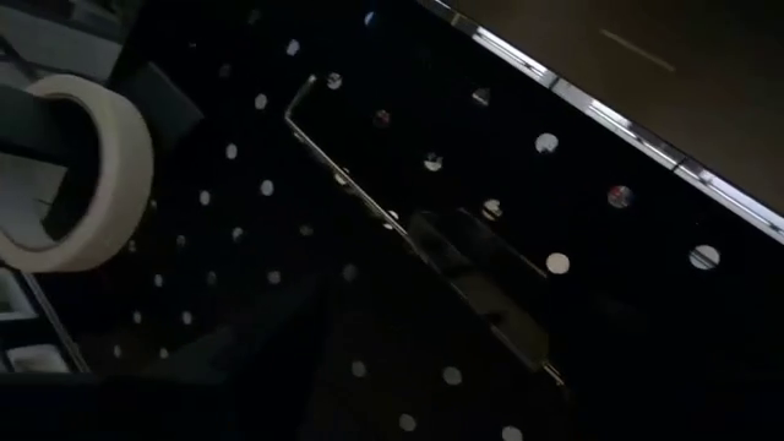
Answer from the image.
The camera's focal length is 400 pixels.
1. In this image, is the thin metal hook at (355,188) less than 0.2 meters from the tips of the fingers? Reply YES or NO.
YES
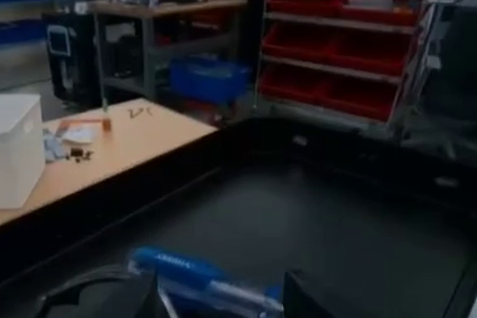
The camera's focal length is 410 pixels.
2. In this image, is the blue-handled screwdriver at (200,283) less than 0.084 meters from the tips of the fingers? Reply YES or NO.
NO
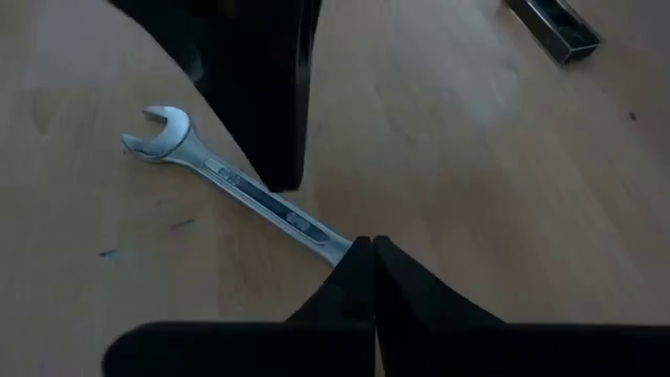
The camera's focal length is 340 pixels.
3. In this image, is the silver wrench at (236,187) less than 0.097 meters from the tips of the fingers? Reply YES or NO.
YES
